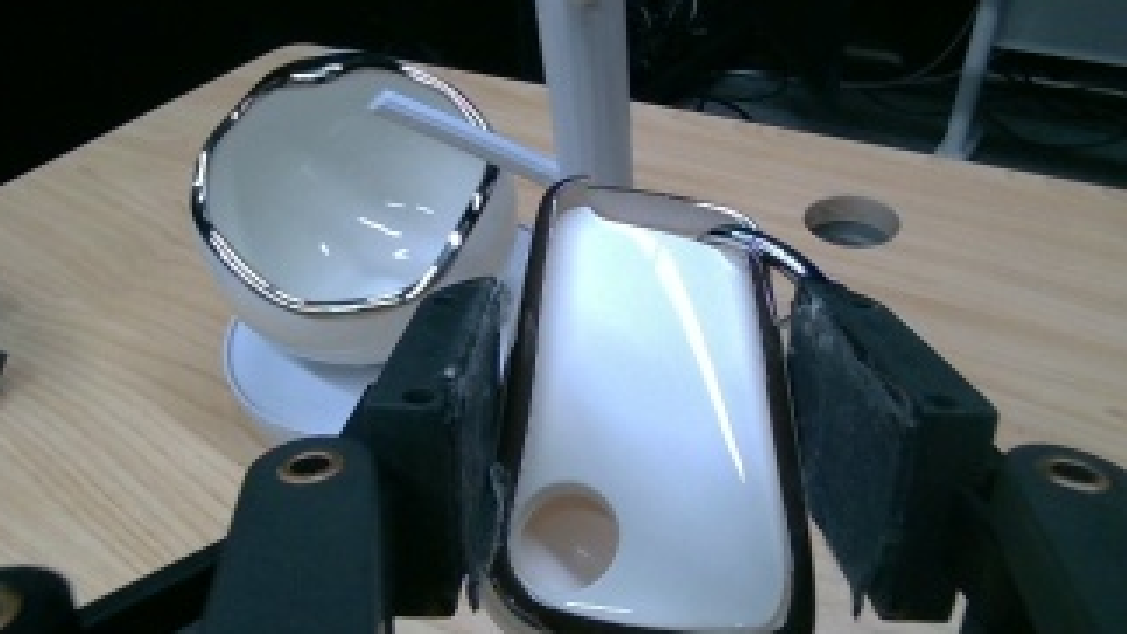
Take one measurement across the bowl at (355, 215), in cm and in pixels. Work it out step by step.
Physical span ≈ 12.5 cm
Opposite edges: (226, 292), (472, 106)
Apparent span = √((472 − 226)² + (292 − 106)²) = 308 px
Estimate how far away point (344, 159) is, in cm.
35.3
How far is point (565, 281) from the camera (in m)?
0.098
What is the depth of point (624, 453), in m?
0.083
